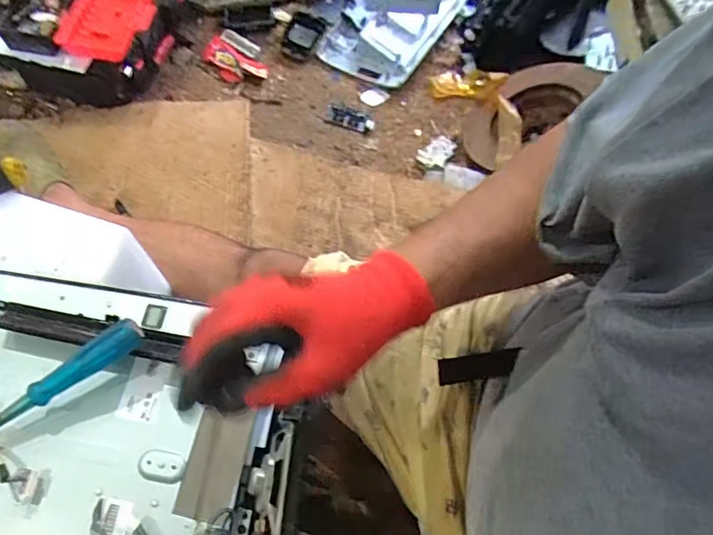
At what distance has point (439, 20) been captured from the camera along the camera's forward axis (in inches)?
50.67

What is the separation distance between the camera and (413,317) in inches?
13.90

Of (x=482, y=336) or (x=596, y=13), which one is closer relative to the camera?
(x=482, y=336)

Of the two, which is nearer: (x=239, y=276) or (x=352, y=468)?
(x=239, y=276)

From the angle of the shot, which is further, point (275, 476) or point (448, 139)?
point (448, 139)

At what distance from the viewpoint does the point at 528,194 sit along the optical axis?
39.4 cm

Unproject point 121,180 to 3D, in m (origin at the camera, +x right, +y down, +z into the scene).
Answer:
(-0.438, -0.159, 0.948)

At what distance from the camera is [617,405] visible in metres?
0.292

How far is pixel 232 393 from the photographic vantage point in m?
0.304

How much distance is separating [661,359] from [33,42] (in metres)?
1.049

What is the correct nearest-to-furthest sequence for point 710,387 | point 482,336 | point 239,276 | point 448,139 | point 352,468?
point 710,387
point 482,336
point 239,276
point 352,468
point 448,139

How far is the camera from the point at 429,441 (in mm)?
479

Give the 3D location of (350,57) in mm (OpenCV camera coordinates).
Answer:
(-25, -449, 1204)

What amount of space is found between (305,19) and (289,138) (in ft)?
1.096

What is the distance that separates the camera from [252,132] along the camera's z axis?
1046 millimetres

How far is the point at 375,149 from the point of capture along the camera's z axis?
1.078m

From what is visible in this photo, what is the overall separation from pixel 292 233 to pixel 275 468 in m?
0.569

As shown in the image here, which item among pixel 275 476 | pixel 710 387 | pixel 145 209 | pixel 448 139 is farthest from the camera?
pixel 448 139

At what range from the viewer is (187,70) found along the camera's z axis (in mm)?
1128

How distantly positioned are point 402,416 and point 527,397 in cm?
18.2

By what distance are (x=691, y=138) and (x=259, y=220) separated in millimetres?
739

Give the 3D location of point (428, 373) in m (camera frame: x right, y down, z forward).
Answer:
(0.064, 0.102, 0.509)

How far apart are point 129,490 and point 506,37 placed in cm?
112.3
